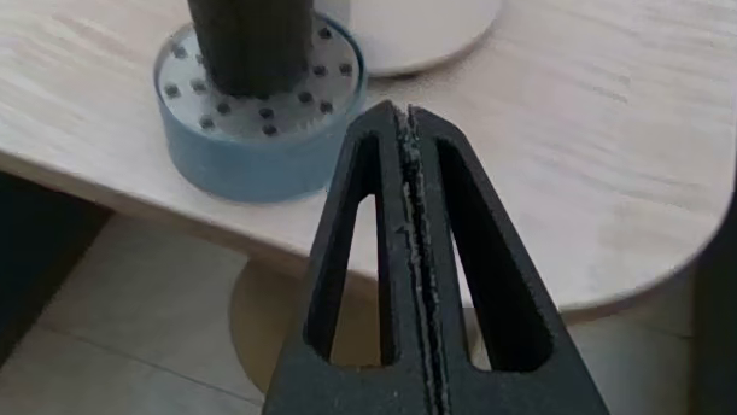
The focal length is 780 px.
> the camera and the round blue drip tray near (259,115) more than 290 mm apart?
Yes
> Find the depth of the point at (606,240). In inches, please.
Roughly 16.9 in
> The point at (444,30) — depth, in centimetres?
Roughly 48.1 cm
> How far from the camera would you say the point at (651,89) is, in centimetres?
Roughly 51.1 cm
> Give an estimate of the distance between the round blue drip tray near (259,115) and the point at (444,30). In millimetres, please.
Roughly 138 mm
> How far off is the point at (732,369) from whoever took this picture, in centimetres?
Roughly 80.3 cm
